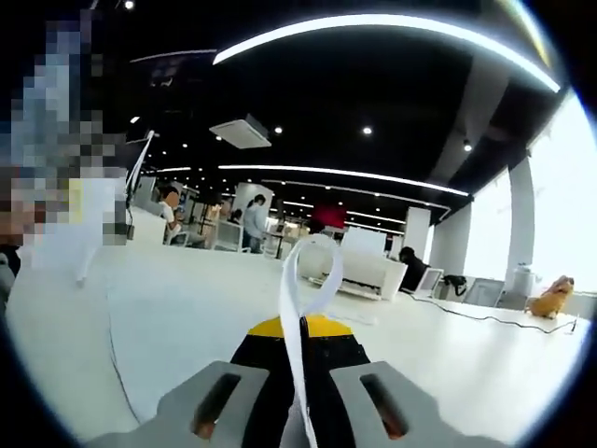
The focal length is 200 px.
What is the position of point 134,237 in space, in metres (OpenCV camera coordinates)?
(-1.548, 0.102, 1.377)

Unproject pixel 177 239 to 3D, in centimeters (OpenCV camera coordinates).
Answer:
(-179.6, 18.9, 252.0)

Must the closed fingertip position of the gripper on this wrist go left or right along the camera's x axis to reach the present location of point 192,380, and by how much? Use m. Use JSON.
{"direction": "left", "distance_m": 0.049}

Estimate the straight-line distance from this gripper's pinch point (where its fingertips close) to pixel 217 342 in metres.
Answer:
0.15

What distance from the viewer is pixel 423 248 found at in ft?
15.09

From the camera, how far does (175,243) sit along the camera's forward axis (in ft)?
8.17

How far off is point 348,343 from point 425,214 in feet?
19.20

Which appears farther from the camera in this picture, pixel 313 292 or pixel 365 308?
pixel 313 292

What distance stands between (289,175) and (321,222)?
2.25m

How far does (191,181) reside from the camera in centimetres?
499.3

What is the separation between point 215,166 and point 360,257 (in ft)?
17.79

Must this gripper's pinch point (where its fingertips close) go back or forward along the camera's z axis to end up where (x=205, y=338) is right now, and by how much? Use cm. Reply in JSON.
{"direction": "forward", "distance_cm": 6.4}

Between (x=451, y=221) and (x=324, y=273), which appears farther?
(x=451, y=221)

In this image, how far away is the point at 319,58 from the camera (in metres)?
1.64

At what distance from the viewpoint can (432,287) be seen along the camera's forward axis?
2050 mm

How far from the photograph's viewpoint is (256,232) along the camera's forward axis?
10.977 ft

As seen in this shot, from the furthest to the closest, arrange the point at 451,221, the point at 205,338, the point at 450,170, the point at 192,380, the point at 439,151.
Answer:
the point at 451,221, the point at 450,170, the point at 439,151, the point at 205,338, the point at 192,380

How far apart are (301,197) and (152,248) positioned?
16.684ft

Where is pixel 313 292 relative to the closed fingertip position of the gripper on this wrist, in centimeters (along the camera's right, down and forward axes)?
(3.5, 14.8, 45.4)

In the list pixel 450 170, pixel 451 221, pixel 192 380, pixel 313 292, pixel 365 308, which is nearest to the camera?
pixel 192 380

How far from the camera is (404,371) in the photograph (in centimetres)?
18.4

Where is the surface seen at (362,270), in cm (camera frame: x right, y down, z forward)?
(23.6, 16.2, 69.5)

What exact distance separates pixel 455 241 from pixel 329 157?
3688 millimetres

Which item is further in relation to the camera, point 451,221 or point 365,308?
point 451,221

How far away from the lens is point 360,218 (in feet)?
17.32

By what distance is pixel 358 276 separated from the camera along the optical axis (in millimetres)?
708

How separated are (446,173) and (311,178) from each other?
3.30 m
